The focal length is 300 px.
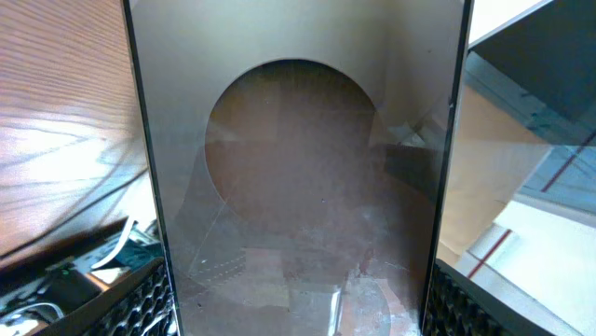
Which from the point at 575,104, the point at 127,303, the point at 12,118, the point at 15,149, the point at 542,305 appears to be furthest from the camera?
the point at 542,305

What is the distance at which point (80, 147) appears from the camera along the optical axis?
0.333m

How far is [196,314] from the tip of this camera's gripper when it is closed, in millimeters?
36

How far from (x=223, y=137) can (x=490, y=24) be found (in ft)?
2.443

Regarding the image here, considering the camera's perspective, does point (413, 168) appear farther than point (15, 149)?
No

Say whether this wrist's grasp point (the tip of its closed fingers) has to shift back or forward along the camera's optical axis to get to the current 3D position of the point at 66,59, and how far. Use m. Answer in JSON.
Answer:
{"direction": "forward", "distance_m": 0.149}

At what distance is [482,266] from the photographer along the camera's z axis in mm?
2690

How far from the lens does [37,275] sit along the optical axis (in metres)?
0.379

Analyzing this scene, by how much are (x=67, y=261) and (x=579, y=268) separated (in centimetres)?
243.0

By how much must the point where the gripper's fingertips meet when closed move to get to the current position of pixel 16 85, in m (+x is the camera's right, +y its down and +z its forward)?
(-0.211, -0.095, 0.128)

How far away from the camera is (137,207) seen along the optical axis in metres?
0.585

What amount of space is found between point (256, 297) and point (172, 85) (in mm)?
67

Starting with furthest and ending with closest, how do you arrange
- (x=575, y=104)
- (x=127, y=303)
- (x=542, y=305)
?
(x=542, y=305) > (x=575, y=104) > (x=127, y=303)

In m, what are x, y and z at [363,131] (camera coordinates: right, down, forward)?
(0.016, -0.009, 0.077)

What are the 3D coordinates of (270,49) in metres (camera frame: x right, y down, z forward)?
(-0.007, -0.028, 0.071)

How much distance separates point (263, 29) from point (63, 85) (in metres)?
0.276

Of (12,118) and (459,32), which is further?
(12,118)

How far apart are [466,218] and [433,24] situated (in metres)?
0.990

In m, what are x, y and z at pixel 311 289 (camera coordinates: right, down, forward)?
(0.003, 0.038, 0.093)

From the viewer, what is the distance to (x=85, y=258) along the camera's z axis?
1.494ft

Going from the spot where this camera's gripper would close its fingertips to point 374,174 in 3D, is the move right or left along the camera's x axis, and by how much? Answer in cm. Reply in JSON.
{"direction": "right", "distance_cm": 2.1}

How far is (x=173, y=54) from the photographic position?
7.2 centimetres

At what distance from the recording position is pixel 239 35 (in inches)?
2.77

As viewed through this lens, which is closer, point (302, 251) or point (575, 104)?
point (302, 251)

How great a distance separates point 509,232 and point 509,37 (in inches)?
107.71

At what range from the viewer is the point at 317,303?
9.5 cm

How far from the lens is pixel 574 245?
1798 millimetres
